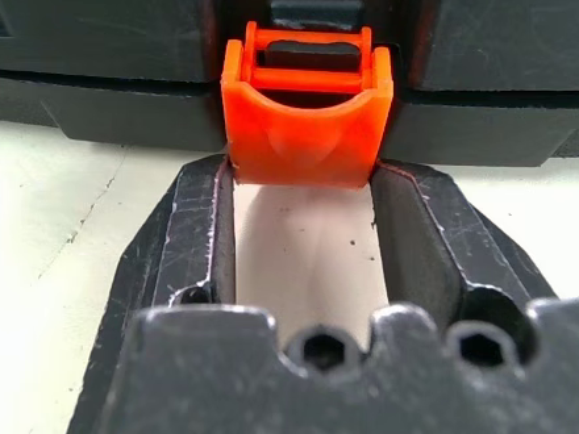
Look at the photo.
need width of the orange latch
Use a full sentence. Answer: To fit around the orange latch, the fingers should spread 27 millimeters.
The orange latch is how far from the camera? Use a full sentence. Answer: The orange latch appears at a camera distance of 83 millimeters.
